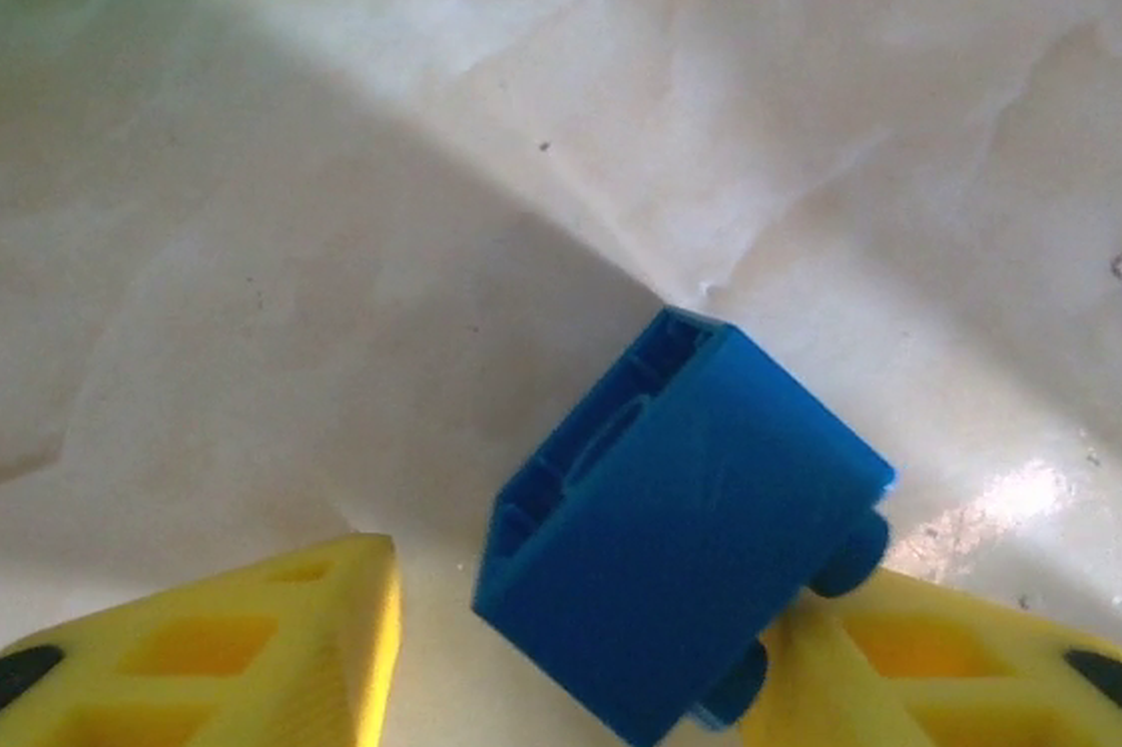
Ignore everything else; how wide is the blue lego (inches)?
Answer: 1.3 inches
Give me the depth of the blue lego. Measure in inches.
Answer: 2.7 inches
